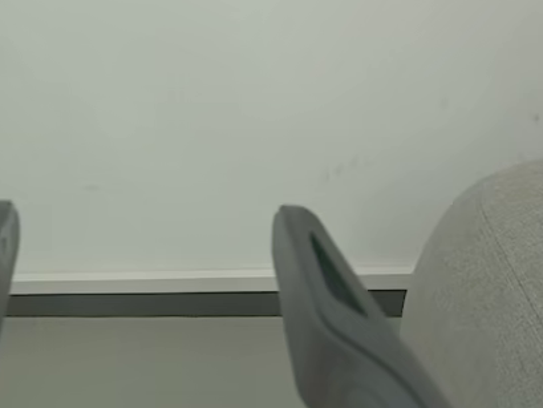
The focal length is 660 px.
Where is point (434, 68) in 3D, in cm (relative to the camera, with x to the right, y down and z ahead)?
(15.8, -13.6, 68.1)

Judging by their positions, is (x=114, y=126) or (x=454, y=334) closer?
(x=454, y=334)

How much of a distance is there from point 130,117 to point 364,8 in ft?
0.88

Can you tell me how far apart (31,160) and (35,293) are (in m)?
0.20

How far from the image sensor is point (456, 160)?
0.73 meters

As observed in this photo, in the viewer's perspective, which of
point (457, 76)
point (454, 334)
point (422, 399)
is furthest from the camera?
point (457, 76)

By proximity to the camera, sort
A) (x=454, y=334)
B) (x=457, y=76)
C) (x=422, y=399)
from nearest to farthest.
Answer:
(x=422, y=399)
(x=454, y=334)
(x=457, y=76)

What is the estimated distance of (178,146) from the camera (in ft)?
2.39

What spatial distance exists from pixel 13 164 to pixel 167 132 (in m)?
0.20

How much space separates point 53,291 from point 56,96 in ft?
0.90

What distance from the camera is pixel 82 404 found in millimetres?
734

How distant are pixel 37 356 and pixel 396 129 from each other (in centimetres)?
51.7

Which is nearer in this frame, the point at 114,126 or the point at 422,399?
the point at 422,399

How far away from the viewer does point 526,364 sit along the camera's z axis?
1.150 feet

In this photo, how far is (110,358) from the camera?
79.7 cm

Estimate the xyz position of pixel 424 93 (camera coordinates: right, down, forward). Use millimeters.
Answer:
(151, -113, 695)

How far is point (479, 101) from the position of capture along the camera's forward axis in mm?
700

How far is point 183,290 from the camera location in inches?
32.12

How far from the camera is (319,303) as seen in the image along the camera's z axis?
9.0 centimetres

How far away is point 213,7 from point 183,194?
0.22 meters

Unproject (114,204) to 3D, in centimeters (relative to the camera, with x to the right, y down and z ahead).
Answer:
(-19.1, -0.1, 76.8)

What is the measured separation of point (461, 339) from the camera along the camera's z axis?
1.325 ft
